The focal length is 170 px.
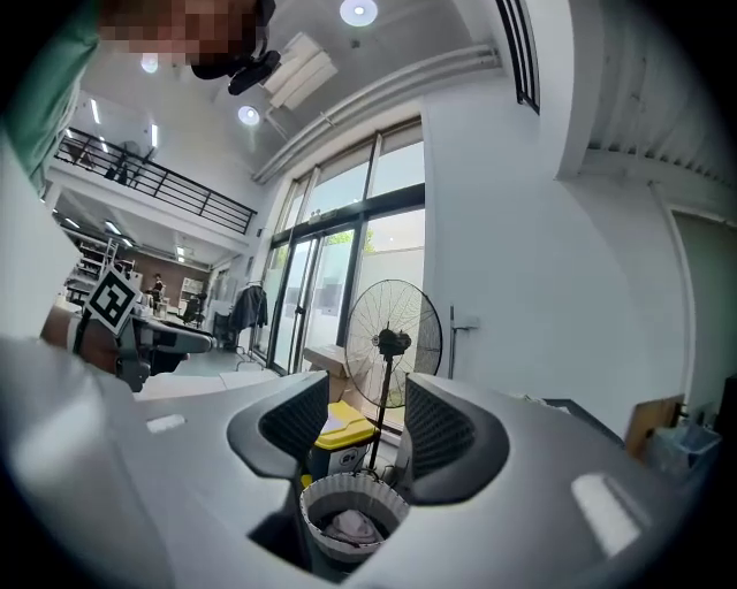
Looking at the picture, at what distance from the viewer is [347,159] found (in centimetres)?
302.2

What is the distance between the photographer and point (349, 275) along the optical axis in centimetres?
214.6

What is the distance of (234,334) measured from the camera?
10.637 ft

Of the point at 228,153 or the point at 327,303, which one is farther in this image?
the point at 228,153

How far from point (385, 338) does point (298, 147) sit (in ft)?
14.512

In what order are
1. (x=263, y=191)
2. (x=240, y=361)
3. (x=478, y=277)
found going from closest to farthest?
(x=478, y=277)
(x=240, y=361)
(x=263, y=191)

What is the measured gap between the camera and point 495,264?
1.038 m

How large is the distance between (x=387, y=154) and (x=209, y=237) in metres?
4.320

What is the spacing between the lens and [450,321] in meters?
1.106

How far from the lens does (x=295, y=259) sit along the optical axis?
3.018m

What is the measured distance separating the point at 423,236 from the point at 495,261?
0.868 metres

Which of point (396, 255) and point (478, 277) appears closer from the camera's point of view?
point (478, 277)

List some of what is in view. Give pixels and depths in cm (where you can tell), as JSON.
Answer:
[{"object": "pedestal fan", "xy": [394, 343], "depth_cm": 102.0}, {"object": "clothes", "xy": [349, 527]}, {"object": "laundry basket", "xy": [309, 497]}, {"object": "yellow-lidded bin", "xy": [343, 433], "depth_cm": 75.9}]

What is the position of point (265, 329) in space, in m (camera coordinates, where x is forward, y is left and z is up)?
(3.160, 1.975, -0.840)

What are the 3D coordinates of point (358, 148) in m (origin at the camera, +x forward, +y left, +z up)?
(2.915, 0.115, 2.742)

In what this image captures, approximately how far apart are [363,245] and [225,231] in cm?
382.4

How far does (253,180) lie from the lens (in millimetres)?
4115

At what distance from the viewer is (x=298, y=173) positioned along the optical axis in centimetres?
379.7
